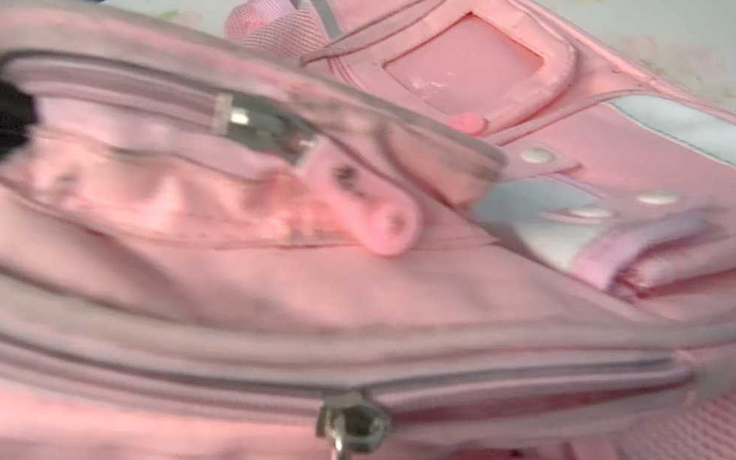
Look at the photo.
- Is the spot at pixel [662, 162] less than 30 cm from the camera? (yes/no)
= yes
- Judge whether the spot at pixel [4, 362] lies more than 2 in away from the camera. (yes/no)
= yes
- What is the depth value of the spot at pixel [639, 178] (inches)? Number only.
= 8.6
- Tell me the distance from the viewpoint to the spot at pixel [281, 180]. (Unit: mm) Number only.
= 104
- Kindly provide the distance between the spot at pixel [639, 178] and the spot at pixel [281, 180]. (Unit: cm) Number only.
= 17.5
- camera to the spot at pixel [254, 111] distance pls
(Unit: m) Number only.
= 0.099
